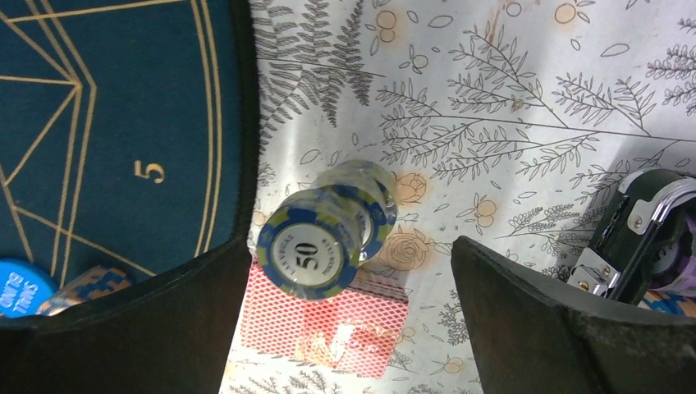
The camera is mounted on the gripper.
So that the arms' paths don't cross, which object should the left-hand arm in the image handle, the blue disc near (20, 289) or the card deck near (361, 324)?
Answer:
The blue disc.
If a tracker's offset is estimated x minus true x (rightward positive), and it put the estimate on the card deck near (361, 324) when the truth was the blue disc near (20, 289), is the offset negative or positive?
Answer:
Positive.
